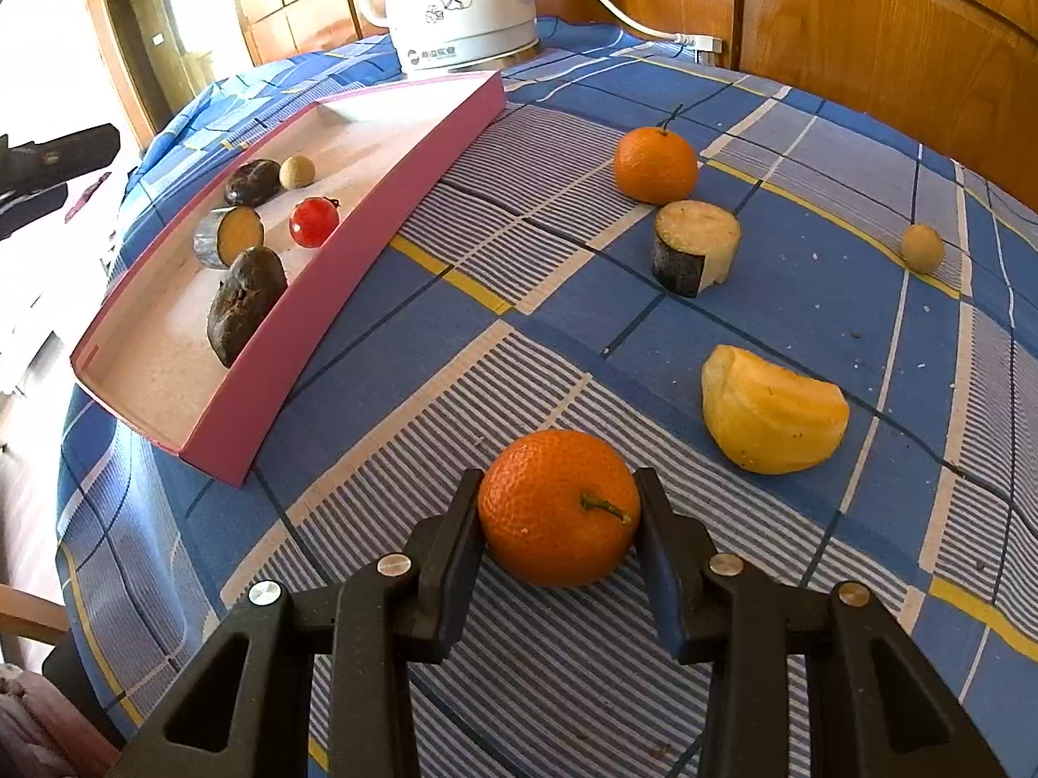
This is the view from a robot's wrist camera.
Query: In the camera image, is it false that the small yellow round fruit @ x=298, y=171 isn't on the white kettle's left?
Result: yes
Query: If the white kettle and the orange @ x=558, y=507 swapped places, would the white kettle look bigger to the camera afterward?
Result: yes
Query: Was the camera aimed too far right to have the cherry tomato @ x=313, y=221 centred?
Result: yes
Query: For the longest reach from an image edge to the yellow wedge, should the arm enter from the right or left edge?
Result: left
Query: If objects are stored in an array ordered by image column, with index 0 at the left, which gets the last index: the cherry tomato @ x=313, y=221 or the yellow wedge?
Result: the yellow wedge
Query: After turning the picture upside down, would the small yellow round fruit @ x=298, y=171 end up nearer the bottom edge than the white kettle?
Result: no
